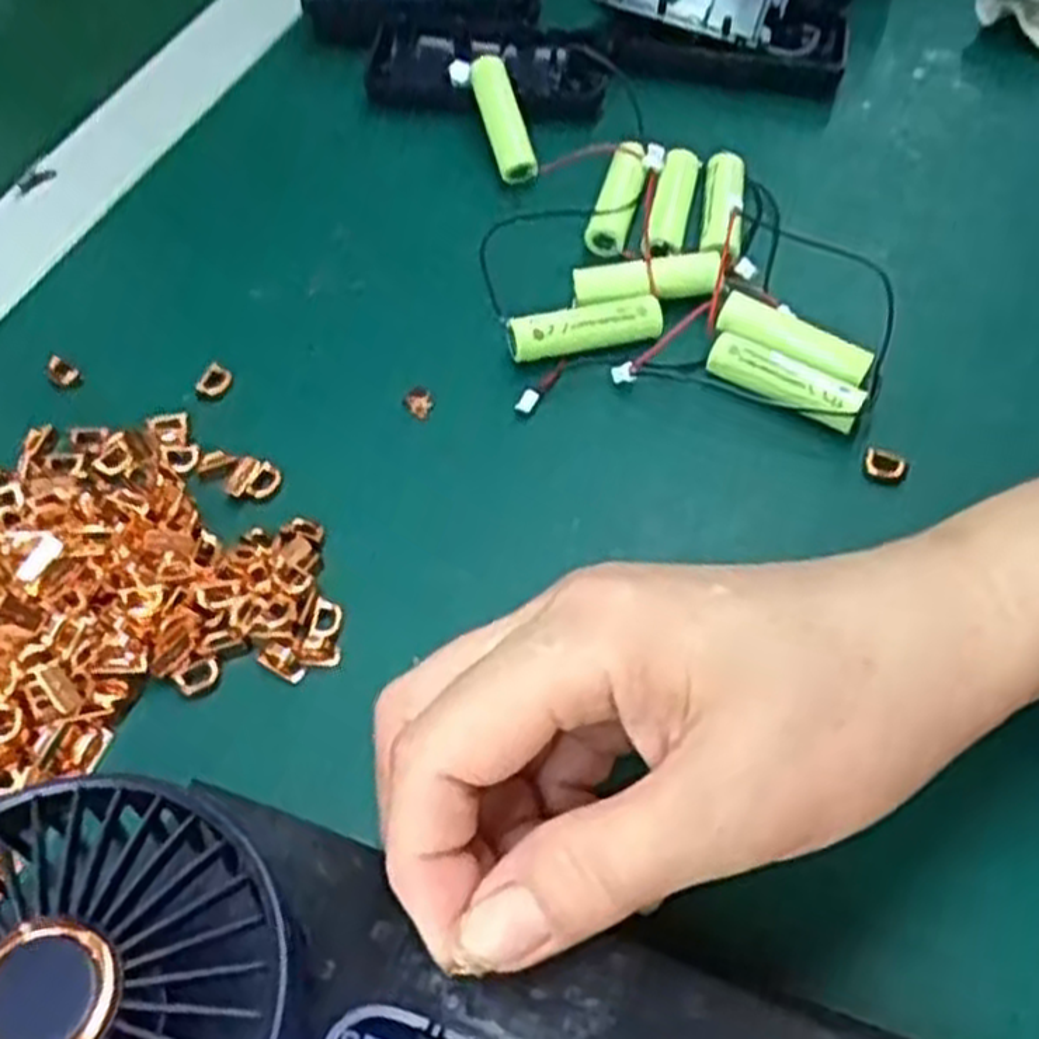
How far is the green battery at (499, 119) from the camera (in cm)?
40.3
